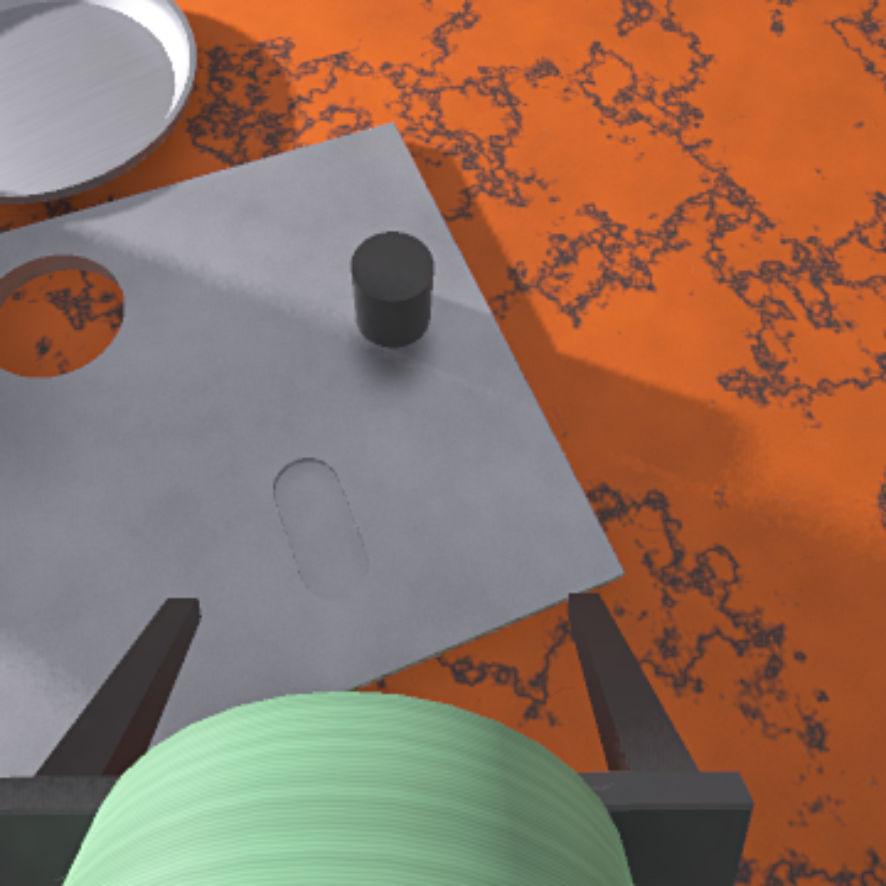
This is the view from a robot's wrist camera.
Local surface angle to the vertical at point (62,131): 90 deg
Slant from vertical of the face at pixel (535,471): 90 deg
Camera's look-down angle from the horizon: 68 deg
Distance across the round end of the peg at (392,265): 2.7cm
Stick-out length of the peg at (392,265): 2.9cm
